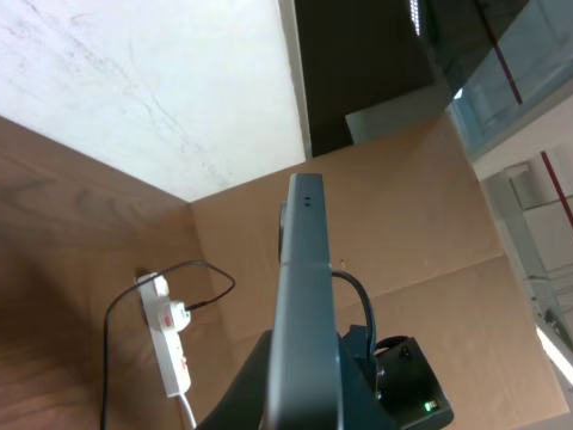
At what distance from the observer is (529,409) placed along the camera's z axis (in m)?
0.93

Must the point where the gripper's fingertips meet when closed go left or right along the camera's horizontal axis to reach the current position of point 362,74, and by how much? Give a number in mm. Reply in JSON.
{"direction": "right", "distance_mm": 141}

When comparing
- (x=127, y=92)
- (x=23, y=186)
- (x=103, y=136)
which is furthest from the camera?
(x=103, y=136)

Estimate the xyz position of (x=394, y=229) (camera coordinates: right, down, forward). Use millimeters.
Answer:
(291, 40, 1035)

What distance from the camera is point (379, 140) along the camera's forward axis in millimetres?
1065

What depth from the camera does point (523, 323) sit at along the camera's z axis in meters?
0.96

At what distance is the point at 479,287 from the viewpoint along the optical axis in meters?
0.99

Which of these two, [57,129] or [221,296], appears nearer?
[57,129]

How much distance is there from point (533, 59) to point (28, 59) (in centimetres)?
296.6

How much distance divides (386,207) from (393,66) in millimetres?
417

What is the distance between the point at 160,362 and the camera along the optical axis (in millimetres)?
650

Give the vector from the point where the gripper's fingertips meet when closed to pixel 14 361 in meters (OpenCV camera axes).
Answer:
(-0.265, 0.108, 0.284)

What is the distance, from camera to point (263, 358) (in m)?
0.08

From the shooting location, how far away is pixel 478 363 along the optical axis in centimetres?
96.6

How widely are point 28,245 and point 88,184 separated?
19.8 cm

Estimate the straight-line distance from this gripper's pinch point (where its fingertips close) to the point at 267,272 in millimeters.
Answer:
996

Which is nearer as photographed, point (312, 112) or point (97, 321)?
point (97, 321)

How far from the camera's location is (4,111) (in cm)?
47.3

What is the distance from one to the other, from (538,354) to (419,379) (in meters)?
0.89

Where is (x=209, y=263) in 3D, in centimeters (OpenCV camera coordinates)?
(-21.8, 13.7, 111.0)

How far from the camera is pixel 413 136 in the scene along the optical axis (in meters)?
1.05

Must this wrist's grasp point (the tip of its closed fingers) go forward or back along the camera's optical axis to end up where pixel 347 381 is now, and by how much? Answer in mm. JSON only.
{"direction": "back", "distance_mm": 26}

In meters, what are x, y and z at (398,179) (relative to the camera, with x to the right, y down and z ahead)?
(0.303, -0.096, 1.046)

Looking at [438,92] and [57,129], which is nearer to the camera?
[57,129]

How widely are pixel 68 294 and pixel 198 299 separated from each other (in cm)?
47.7

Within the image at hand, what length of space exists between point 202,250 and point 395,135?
62.8cm

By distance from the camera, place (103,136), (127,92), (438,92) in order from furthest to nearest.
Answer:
1. (438,92)
2. (103,136)
3. (127,92)
